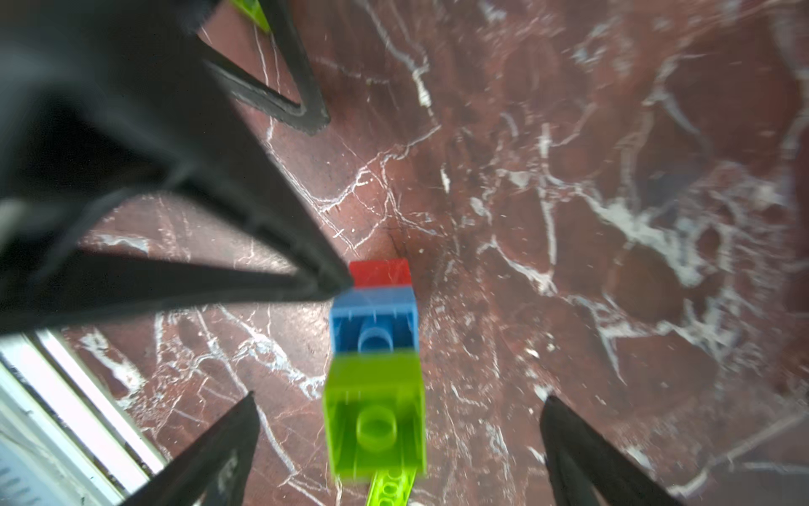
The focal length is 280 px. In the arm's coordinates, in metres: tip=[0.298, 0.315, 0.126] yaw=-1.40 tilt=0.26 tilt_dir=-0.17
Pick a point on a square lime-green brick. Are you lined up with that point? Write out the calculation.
Square lime-green brick: at (375, 383)
Spot straight below the gripper: (399, 410)
Offset right in the picture ~ -0.007 m
Offset up in the picture ~ 0.011 m
Picture right, in the arm's axes = (cos(yaw), sin(yaw)) = (cos(-1.40), sin(-1.40)) = (0.170, -0.985)
Picture up, in the arm's axes = (-sin(yaw), cos(yaw)) = (0.985, 0.170)
Move = offset right * picture right + offset up * picture up = -0.007 * (0.170, -0.985) + 0.011 * (0.985, 0.170) = (0.010, 0.009) m
New position = tip + move = (0.298, 0.315) + (0.010, 0.009) = (0.308, 0.324) m
Length of the move = sqrt(0.010**2 + 0.009**2) = 0.013 m
Lined up (within 0.02 m)? 0.013 < 0.02, so yes
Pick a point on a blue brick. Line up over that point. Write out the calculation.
Blue brick: at (375, 315)
Spot straight below the gripper: (399, 410)
Offset right in the picture ~ -0.008 m
Offset up in the picture ~ 0.026 m
Picture right, in the arm's axes = (cos(yaw), sin(yaw)) = (cos(-1.40), sin(-1.40)) = (0.170, -0.985)
Picture up, in the arm's axes = (-sin(yaw), cos(yaw)) = (0.985, 0.170)
Move = offset right * picture right + offset up * picture up = -0.008 * (0.170, -0.985) + 0.026 * (0.985, 0.170) = (0.024, 0.012) m
New position = tip + move = (0.298, 0.315) + (0.024, 0.012) = (0.322, 0.327) m
Length of the move = sqrt(0.024**2 + 0.012**2) = 0.027 m
Lined up to begin with (within 0.02 m)? 0.027 >= 0.02, so no
